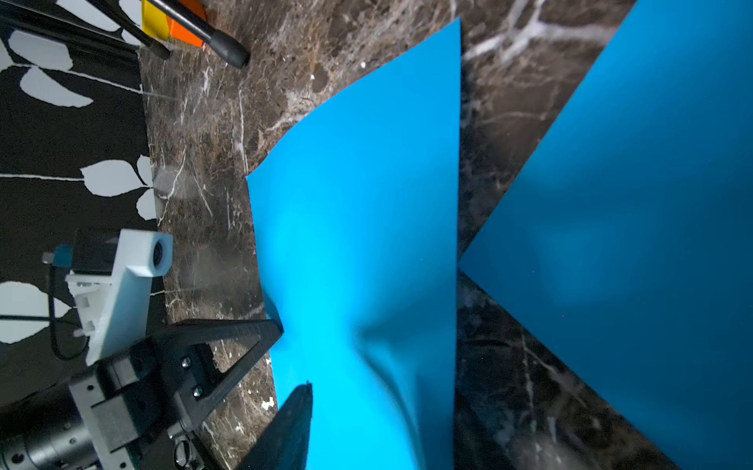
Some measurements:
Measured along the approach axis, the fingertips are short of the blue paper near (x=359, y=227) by 2.6 in.
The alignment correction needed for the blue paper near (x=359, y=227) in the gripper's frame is 0.3 in left and 1.2 in up.
